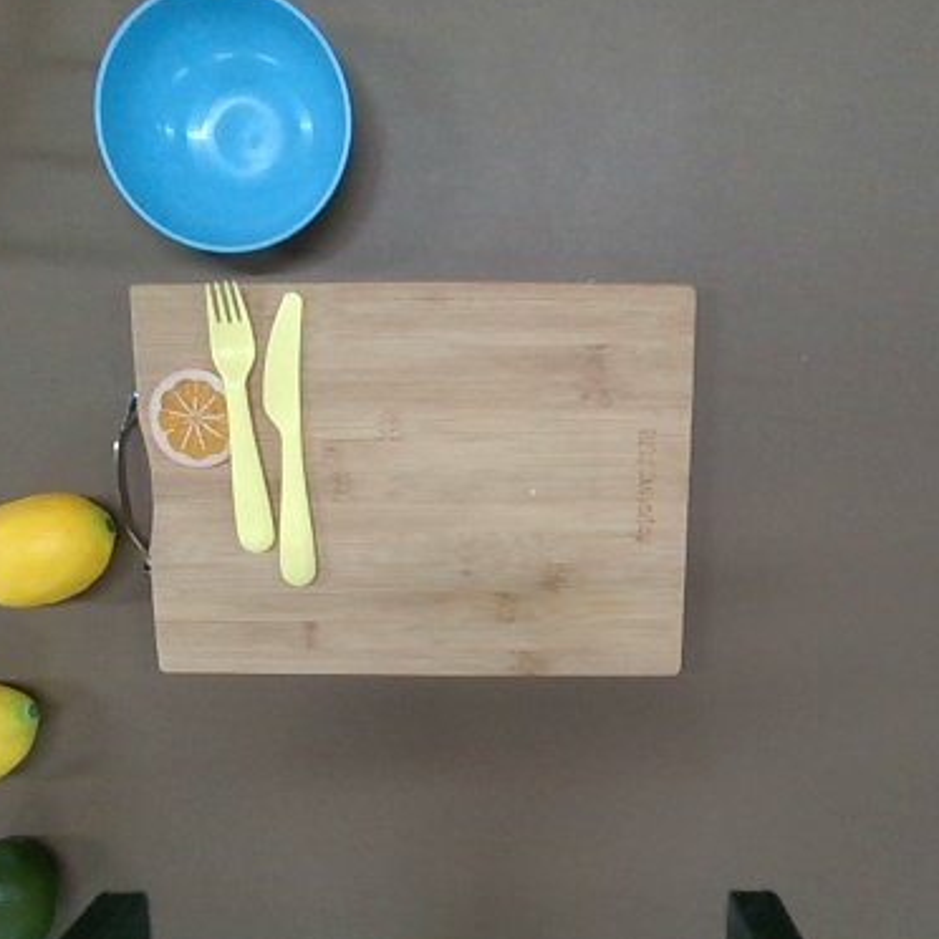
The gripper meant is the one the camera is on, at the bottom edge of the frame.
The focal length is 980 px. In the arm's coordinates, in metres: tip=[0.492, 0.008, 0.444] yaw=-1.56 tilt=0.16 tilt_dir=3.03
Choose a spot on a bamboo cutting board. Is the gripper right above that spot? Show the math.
Bamboo cutting board: pixel (498, 430)
Going straight down, the gripper lands at: (498, 468)
Offset right in the picture ~ 0.000 m
Offset up in the picture ~ 0.023 m
Picture right, in the arm's axes = (cos(yaw), sin(yaw)) = (cos(-1.56), sin(-1.56)) = (0.011, -1.000)
Picture up, in the arm's axes = (-sin(yaw), cos(yaw)) = (1.000, 0.011)
Move = offset right * picture right + offset up * picture up = 0.000 * (0.011, -1.000) + 0.023 * (1.000, 0.011) = (0.023, 0.000) m
Goal = tip + move = (0.492, 0.008) + (0.023, 0.000) = (0.515, 0.008) m
Distance to move = sqrt(0.023**2 + 0.000**2) = 0.023 m
Lined up (within 0.02 m)? 0.023 >= 0.02, so no
